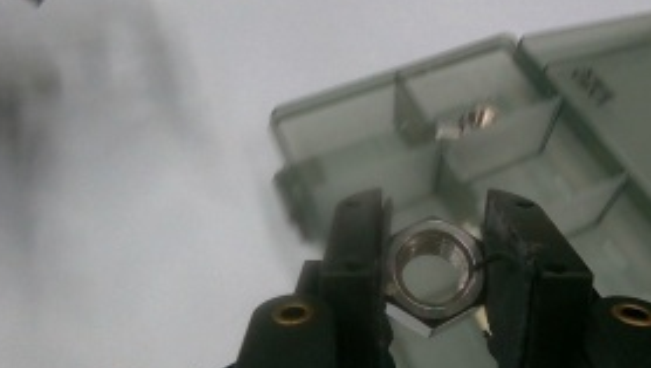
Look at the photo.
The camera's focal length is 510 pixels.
> Where in the image can you see the organizer box?
(602,200)
